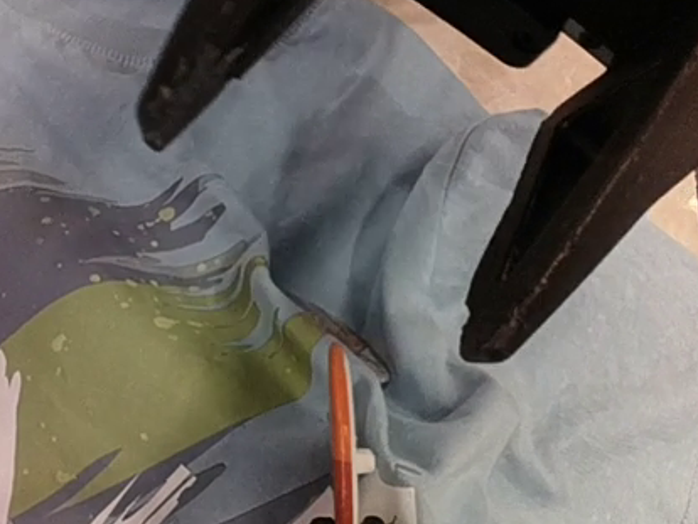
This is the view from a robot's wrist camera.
Find the depth of the surface at [184, 467]. Use mm. Approx. 153 mm.
Camera distance of the surface at [206, 290] (mm)? Approx. 177 mm.
Tell me the distance between the camera and the surface at [290, 56]. Use mm. Approx. 224 mm.
Does the surface at [461, 374] lie beyond 70 mm of the camera? Yes.
Report the depth value at the surface at [405, 218]. Use mm. Approx. 192 mm.
How far does the surface at [245, 469] lie from the point of view of this shot (mm)? Approx. 155 mm.
Determine the distance from the surface at [290, 56] to the surface at [245, 469]. Use mm. Approx. 154 mm.
